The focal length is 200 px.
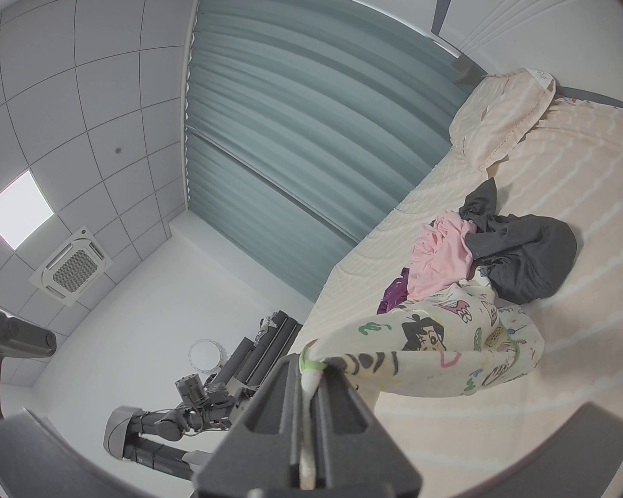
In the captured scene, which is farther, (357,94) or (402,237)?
(357,94)

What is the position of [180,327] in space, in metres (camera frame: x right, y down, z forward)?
(-2.013, 1.219, 2.645)

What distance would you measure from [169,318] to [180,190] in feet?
6.717

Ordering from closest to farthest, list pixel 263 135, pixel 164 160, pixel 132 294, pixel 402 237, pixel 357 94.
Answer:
1. pixel 402 237
2. pixel 357 94
3. pixel 263 135
4. pixel 164 160
5. pixel 132 294

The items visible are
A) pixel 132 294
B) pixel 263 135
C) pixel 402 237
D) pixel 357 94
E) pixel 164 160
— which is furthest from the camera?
pixel 132 294

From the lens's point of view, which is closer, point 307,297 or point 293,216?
point 293,216

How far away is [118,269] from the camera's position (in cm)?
237.5

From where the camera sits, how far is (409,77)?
104.2 centimetres

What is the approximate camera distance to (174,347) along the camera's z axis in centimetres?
246.5

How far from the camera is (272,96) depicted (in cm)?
148.0

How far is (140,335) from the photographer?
2.335 metres

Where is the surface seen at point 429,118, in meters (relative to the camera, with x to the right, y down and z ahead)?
(0.826, -0.896, 1.151)

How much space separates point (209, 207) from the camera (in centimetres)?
296.6

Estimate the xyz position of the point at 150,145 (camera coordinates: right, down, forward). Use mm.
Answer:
(-1880, -1227, 1812)

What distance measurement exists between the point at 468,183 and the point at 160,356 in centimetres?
373.8

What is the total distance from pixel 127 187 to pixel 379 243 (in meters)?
2.806

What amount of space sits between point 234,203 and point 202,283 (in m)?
1.531

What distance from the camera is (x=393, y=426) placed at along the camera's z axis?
1.046 feet

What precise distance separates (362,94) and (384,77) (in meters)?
0.197

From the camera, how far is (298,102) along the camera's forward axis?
143.5cm

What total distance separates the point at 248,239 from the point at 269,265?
53.8 cm

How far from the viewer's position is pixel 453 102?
105.5 centimetres

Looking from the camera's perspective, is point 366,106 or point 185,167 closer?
point 366,106
